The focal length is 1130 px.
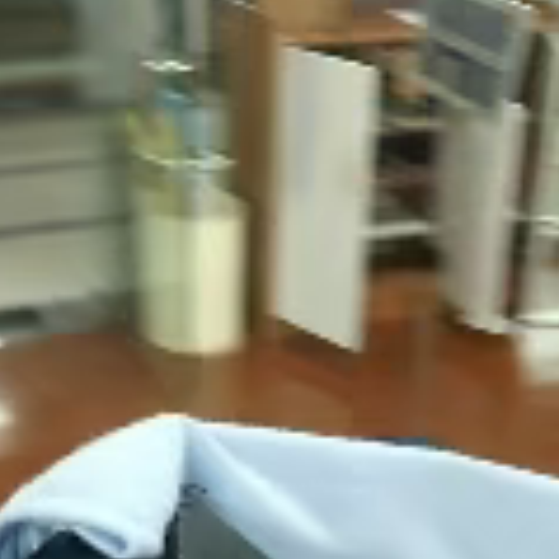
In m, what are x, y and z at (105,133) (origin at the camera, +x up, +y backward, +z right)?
(0.398, -3.079, -0.473)

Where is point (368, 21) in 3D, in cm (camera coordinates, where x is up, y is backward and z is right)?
(66.3, -298.5, 22.6)

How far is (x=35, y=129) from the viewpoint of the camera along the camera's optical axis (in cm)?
299.5

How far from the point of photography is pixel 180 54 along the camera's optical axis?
3.048 m

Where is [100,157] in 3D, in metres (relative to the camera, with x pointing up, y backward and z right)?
(0.337, -3.098, -0.490)

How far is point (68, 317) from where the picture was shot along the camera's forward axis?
321.7 centimetres

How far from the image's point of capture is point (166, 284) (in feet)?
10.039

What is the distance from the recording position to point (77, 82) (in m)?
2.991

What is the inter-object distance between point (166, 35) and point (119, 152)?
34.2 centimetres

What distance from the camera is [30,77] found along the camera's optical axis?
9.628ft

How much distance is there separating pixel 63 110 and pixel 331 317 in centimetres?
91.3

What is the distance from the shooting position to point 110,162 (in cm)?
311.4

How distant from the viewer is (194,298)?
3.014 meters

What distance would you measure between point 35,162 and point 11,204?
0.434ft

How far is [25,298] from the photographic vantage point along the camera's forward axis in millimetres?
3148
